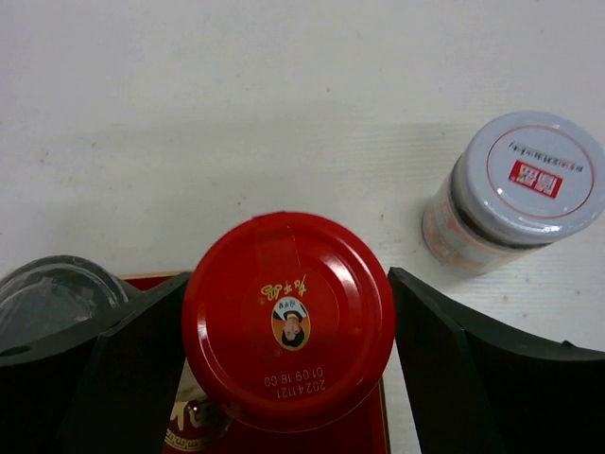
camera depth of the spot at pixel x=419, y=34	0.301m
distance between the spot at pixel x=266, y=25 and the spot at pixel x=441, y=427	0.326m
the spot at pixel x=463, y=261 distance from lens	0.218m
estimated depth of the spot at pixel x=441, y=427	0.093m
proximity winner the spot at pixel x=263, y=360 vs the spot at pixel x=82, y=193	the spot at pixel x=263, y=360
